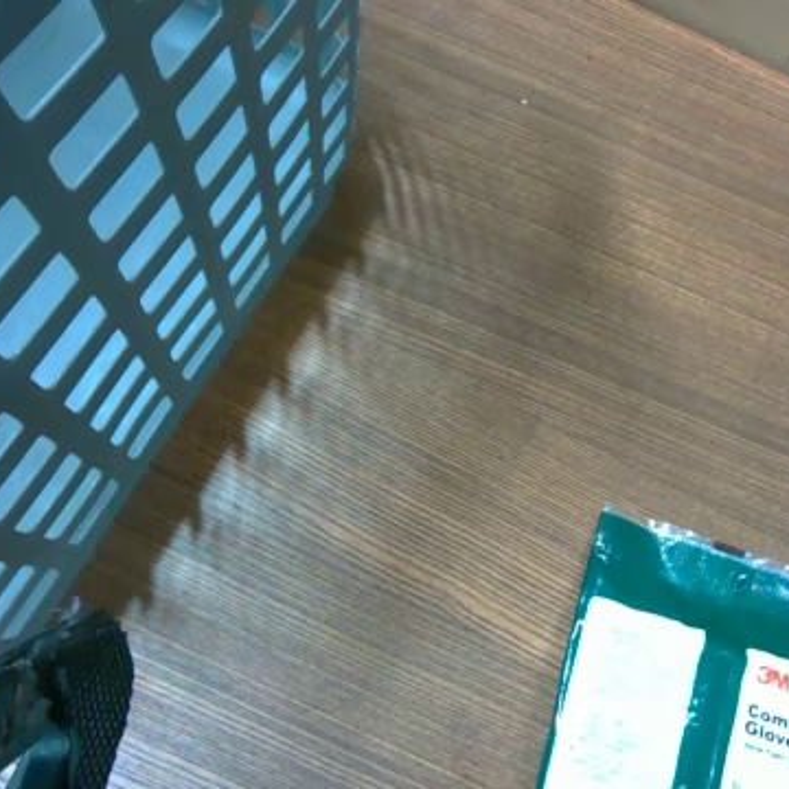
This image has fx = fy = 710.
TCP correction for the grey basket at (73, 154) (m) = left 0.095; up 0.051
TCP correction for the package (m) = right 0.089; down 0.177
gripper advance to level with the grey basket (m) = 0.093
the package forward separation from the fingertips along the approach axis (m) = 0.142
